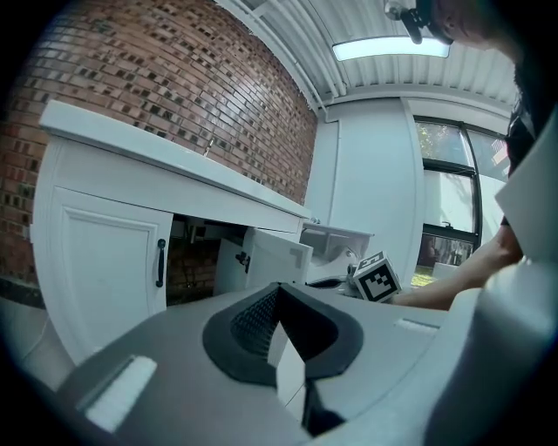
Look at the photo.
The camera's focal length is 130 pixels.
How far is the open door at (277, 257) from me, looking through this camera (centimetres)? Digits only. 39.8
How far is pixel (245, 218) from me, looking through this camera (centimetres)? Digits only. 43.4
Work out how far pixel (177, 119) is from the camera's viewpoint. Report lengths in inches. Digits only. 19.6
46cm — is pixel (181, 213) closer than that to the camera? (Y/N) Y.
